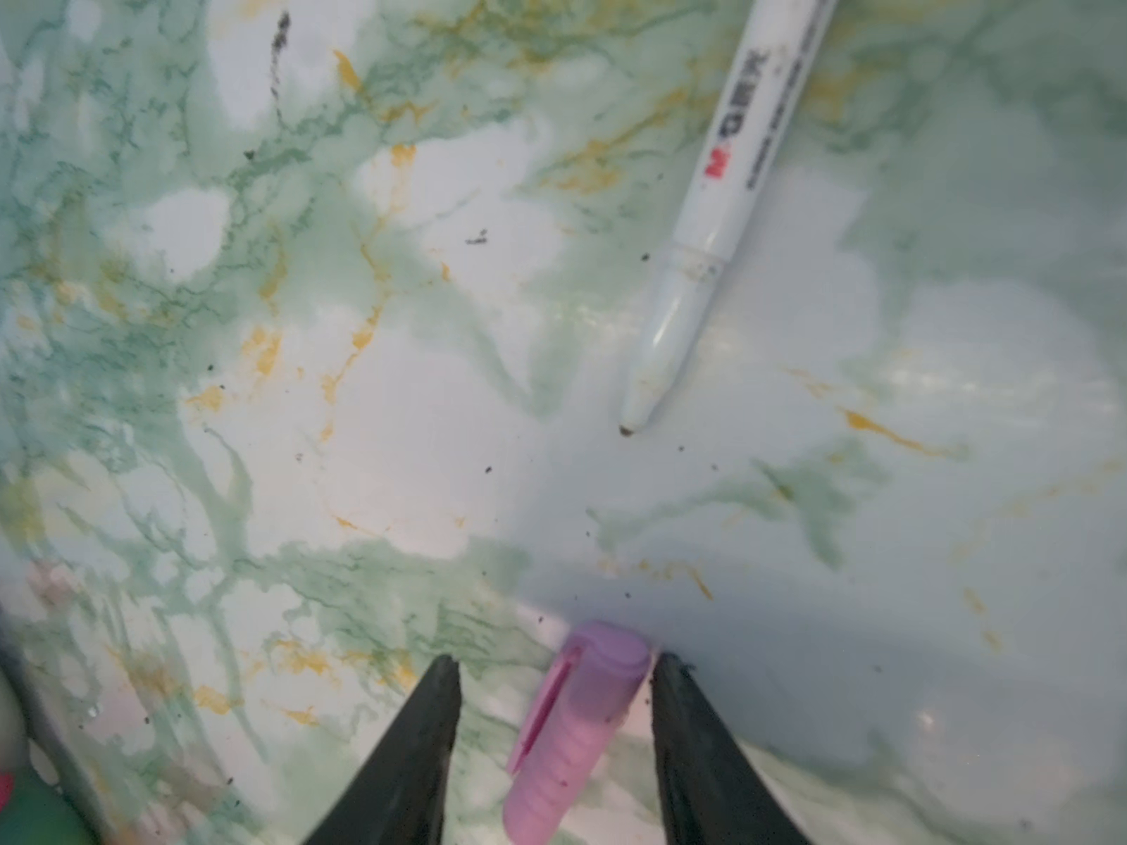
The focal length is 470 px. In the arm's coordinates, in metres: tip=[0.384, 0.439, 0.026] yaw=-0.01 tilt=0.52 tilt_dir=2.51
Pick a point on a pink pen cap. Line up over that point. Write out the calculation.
Pink pen cap: at (580, 731)
Spot straight below the gripper: (568, 650)
Offset right in the image ≈ 0.007 m
Offset up in the image ≈ -0.008 m
Image right, in the arm's axes = (cos(yaw), sin(yaw)) = (cos(-0.01), sin(-0.01)) = (1.000, -0.010)
Image up, in the arm's axes = (-sin(yaw), cos(yaw)) = (0.010, 1.000)
Move = offset right · image right + offset up · image up = 0.007 · (1.000, -0.010) + (-0.008) · (0.010, 1.000) = (0.007, -0.008) m
Target = tip + move = (0.384, 0.439) + (0.007, -0.008) = (0.391, 0.431) m
Length of the move = √(0.007² + (-0.008)²) = 0.011 m
Lined up to begin with (within 0.02 m)? 0.011 < 0.02, so yes
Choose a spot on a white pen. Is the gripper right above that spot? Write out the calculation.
White pen: at (719, 184)
Spot straight below the gripper: (568, 650)
Offset right in the image ≈ 0.027 m
Offset up in the image ≈ 0.084 m
Image right, in the arm's axes = (cos(yaw), sin(yaw)) = (cos(-0.01), sin(-0.01)) = (1.000, -0.010)
Image up, in the arm's axes = (-sin(yaw), cos(yaw)) = (0.010, 1.000)
Move = offset right · image right + offset up · image up = 0.027 · (1.000, -0.010) + 0.084 · (0.010, 1.000) = (0.028, 0.084) m
Target = tip + move = (0.384, 0.439) + (0.028, 0.084) = (0.412, 0.523) m
Length of the move = √(0.028² + 0.084²) = 0.089 m
Lined up (within 0.02 m)? 0.089 ≥ 0.02, so no
